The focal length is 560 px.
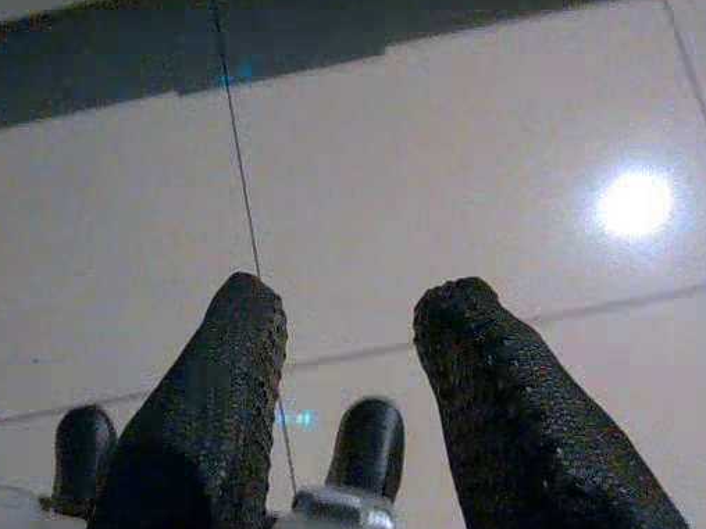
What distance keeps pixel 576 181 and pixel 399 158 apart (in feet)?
0.692

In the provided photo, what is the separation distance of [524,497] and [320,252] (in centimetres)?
61.1

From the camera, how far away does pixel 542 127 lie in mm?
696

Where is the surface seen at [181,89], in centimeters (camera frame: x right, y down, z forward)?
(-22.5, -22.9, 71.5)

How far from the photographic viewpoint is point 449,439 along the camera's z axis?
92mm

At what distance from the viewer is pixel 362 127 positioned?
698mm

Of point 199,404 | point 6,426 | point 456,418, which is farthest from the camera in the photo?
point 6,426

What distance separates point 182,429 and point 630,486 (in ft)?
0.158

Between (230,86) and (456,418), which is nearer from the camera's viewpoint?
(456,418)

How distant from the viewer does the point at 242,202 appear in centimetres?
68.6

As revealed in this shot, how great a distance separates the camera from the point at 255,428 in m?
0.071

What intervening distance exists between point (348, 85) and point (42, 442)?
569mm

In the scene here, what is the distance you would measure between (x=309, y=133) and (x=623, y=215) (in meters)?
0.387

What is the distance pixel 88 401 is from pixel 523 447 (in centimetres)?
68.2

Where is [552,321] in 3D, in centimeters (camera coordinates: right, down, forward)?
(22.4, 6.4, 64.9)

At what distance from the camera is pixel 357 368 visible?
647 millimetres

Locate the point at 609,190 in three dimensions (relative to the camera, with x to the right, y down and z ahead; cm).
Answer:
(30.3, -8.7, 68.1)

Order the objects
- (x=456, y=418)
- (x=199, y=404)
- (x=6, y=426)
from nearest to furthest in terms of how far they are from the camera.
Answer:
1. (x=199, y=404)
2. (x=456, y=418)
3. (x=6, y=426)

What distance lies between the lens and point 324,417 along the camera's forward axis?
2.095ft

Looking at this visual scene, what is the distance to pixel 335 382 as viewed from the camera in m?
0.645

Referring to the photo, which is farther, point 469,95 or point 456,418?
point 469,95

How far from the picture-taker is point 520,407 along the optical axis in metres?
0.068
